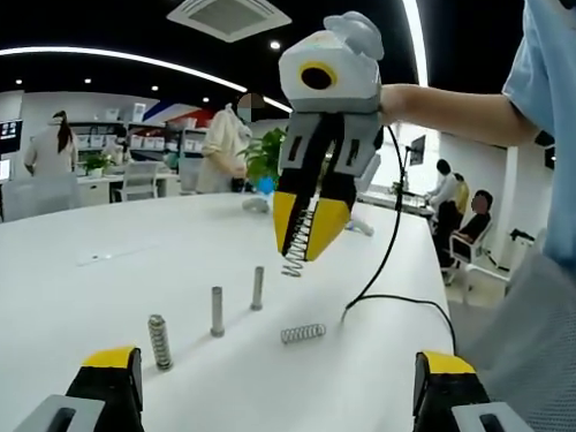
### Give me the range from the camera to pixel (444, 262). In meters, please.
2.57

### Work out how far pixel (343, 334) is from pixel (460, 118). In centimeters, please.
31

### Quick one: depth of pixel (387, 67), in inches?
127

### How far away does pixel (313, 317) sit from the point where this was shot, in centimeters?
30

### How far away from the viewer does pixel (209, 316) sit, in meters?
0.27

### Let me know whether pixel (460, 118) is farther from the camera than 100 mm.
yes

